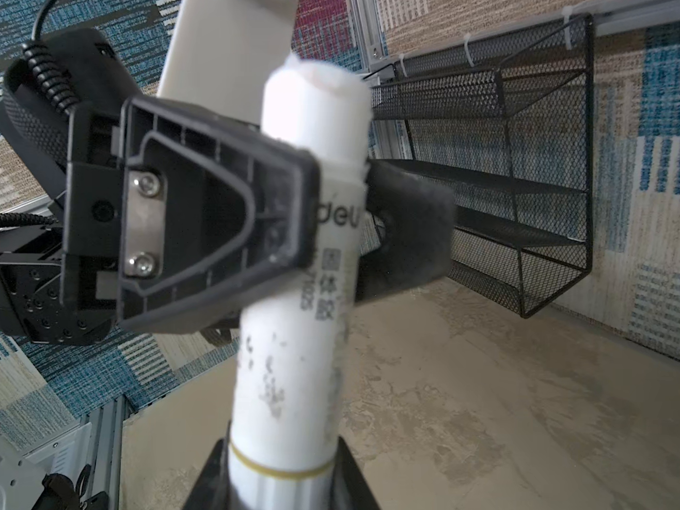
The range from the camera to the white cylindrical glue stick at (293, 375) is 6.6 cm.
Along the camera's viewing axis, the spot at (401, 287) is 7.2 cm out.
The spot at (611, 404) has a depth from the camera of 46.6 cm.
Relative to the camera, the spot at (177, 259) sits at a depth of 9.3 cm.
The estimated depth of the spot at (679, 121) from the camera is 42.7 cm.
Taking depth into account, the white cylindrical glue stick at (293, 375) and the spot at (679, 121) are 52.5 cm apart.
